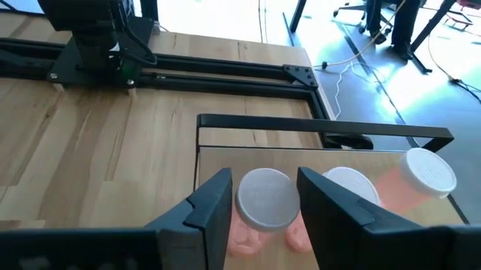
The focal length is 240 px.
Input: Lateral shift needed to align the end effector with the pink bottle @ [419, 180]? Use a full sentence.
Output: The TCP must translate sideways to align with the pink bottle @ [419, 180], by 78 mm right.
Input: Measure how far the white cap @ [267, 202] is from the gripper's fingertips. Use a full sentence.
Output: The distance separating the white cap @ [267, 202] from the fingertips is 16 mm.
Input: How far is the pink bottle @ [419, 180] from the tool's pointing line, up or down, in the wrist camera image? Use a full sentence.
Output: The gripper's vertical error to the pink bottle @ [419, 180], expressed in its own frame, is 9 mm down.
